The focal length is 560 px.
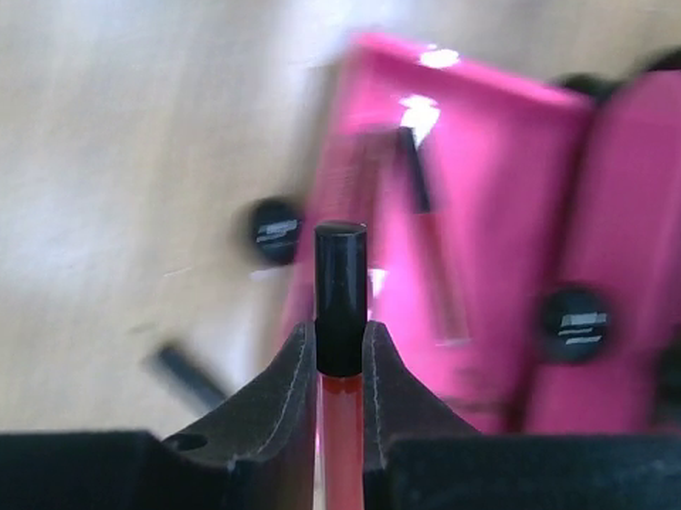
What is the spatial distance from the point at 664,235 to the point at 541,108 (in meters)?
0.097

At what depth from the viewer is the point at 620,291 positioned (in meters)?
0.184

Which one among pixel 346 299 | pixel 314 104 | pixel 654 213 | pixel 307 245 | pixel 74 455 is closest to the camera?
pixel 74 455

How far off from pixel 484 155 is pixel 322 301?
0.508ft

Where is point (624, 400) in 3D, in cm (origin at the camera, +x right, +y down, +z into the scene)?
(9.4, 4.8, 17.8)

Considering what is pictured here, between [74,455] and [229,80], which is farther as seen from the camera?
[229,80]

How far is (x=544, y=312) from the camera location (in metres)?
0.185

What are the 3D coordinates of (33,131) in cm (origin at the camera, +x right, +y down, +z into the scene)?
(-12.6, -5.1, 23.4)

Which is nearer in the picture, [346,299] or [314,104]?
[346,299]

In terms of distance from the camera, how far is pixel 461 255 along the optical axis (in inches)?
10.45

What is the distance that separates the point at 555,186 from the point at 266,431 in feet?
0.749

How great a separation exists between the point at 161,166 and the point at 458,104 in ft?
0.445

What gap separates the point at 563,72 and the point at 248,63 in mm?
155

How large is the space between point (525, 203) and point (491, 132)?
0.038 meters

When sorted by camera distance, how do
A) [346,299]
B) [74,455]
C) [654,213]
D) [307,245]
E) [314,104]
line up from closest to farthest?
[74,455] < [346,299] < [654,213] < [307,245] < [314,104]

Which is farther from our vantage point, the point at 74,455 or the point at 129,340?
the point at 129,340

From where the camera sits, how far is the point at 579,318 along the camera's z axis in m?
0.181

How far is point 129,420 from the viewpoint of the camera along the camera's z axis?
25.9 cm

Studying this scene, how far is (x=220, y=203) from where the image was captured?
253mm

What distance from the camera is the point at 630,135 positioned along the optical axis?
0.628 ft

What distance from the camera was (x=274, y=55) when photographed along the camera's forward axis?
0.812 feet

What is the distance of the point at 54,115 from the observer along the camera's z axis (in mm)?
235

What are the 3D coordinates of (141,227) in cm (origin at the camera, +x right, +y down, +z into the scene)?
(-8.7, -1.2, 24.8)
